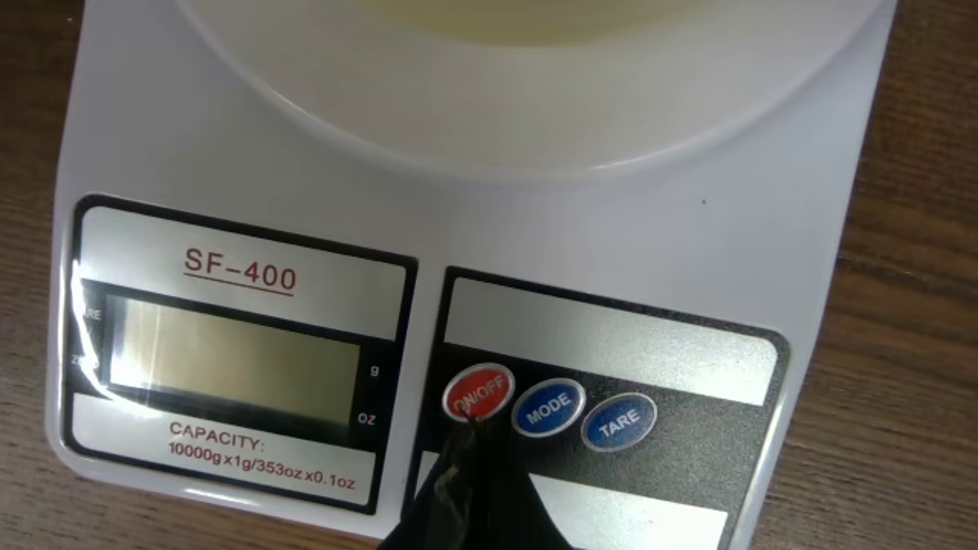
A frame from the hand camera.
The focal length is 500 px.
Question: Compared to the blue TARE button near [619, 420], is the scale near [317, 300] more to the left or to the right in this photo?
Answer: left

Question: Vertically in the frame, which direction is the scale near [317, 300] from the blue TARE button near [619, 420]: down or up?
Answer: up

